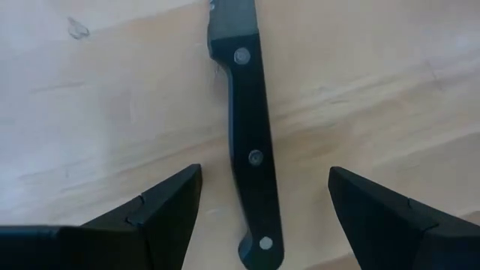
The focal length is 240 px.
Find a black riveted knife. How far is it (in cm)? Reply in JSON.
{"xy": [251, 150], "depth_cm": 9.2}
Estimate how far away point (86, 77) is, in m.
0.09
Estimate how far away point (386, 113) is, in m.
0.11
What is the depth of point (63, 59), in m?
0.09
